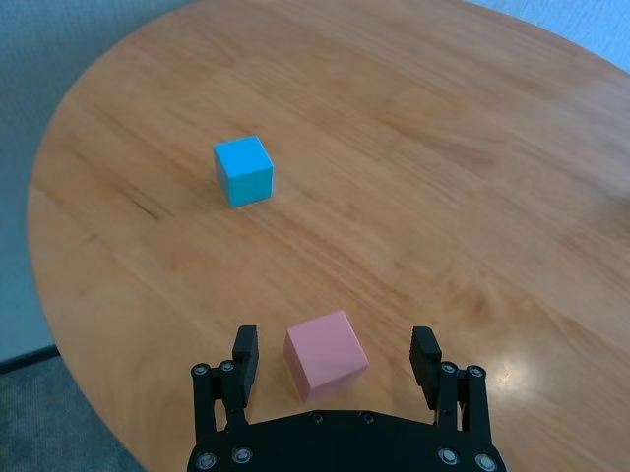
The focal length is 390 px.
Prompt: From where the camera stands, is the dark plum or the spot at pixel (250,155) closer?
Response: can't see any dark plum

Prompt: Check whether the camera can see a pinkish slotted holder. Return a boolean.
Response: false

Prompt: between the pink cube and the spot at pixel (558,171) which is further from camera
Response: spot at pixel (558,171)

